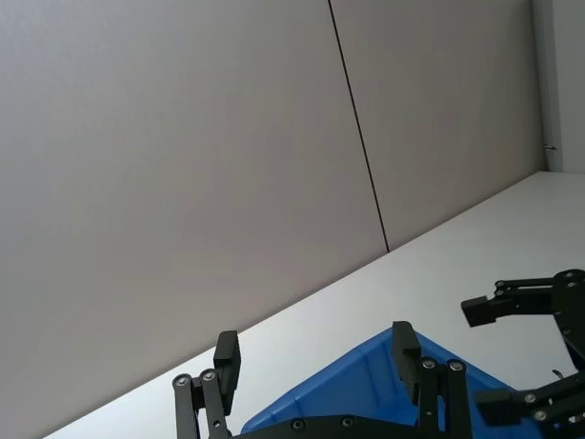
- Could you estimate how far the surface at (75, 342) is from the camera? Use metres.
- I'd estimate 0.459 metres.
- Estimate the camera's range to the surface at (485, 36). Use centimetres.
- The camera is 66.8 centimetres from the surface at (485, 36).
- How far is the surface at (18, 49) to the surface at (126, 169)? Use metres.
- Looks like 0.161 metres.
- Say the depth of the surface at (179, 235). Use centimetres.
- I'd estimate 49.8 centimetres.
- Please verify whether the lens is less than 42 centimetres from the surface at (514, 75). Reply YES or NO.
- NO
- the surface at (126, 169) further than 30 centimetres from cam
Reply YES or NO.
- YES
